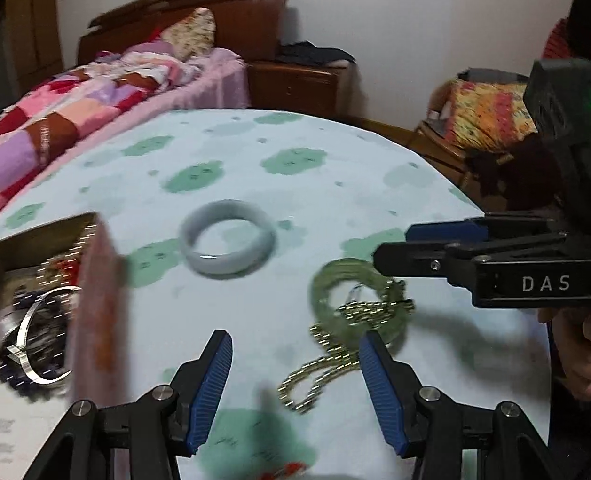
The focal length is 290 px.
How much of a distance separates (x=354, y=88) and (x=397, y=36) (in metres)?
0.458

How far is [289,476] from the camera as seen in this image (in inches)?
4.11

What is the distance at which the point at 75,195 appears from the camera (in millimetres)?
261

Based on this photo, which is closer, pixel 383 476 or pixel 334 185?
pixel 383 476

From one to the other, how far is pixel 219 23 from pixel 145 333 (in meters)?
1.857

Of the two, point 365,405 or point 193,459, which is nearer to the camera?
point 193,459

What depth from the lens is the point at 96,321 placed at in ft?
0.440

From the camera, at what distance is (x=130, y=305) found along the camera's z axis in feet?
0.569

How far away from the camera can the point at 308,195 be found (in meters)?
0.261

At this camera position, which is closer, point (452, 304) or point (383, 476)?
point (383, 476)

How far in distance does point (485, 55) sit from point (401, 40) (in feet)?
1.722

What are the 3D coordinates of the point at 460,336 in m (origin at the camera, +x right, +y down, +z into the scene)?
(0.107, 0.060, 0.158)

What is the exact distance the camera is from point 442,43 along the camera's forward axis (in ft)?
4.066

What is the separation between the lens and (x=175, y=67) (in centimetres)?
106.2

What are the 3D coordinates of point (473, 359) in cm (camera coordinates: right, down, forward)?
(11.2, 7.3, 14.6)

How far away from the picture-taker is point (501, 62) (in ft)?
3.760

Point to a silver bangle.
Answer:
(40,340)

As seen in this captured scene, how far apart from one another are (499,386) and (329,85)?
149.4 cm
